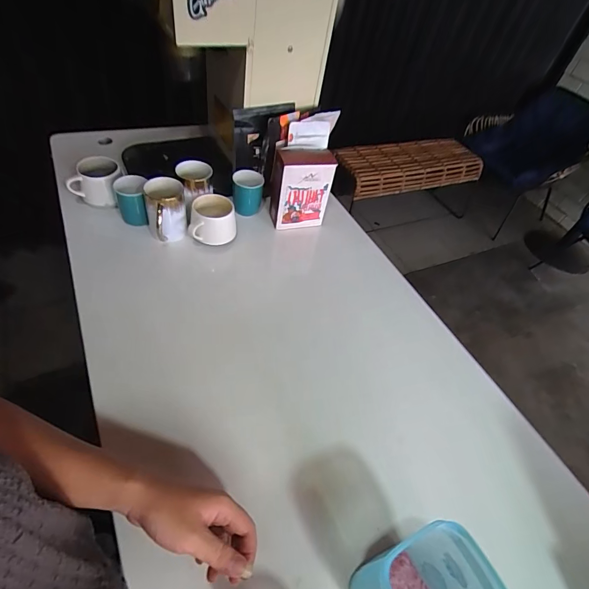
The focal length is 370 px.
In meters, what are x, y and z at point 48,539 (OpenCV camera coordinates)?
(-0.175, 0.174, 0.263)

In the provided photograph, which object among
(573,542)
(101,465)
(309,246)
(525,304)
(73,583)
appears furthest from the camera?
(525,304)

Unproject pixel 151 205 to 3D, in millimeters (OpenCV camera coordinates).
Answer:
(-260, -161, 671)

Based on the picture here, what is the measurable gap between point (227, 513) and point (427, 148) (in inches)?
96.69

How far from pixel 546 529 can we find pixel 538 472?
68mm

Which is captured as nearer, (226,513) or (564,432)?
(226,513)

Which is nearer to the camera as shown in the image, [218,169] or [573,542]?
[573,542]

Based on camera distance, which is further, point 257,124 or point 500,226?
point 500,226

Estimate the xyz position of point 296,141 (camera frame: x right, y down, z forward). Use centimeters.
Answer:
(0.3, -31.4, 76.0)

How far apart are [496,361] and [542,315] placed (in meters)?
0.502

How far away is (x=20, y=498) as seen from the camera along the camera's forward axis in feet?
0.792

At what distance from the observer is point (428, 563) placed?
41.1 centimetres

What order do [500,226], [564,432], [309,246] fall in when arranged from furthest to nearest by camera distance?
[500,226]
[564,432]
[309,246]

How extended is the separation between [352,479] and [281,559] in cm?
12.7

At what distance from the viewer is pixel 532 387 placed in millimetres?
1831

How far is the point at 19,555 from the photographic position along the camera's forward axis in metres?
0.228

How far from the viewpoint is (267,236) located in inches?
32.38

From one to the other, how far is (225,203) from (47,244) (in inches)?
51.12

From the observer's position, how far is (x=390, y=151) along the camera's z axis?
224.8 cm

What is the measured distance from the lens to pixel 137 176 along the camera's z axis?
710mm

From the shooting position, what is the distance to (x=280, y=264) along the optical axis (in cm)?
84.9

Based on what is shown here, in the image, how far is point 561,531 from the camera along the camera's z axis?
1.575ft

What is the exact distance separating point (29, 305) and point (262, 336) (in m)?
1.361
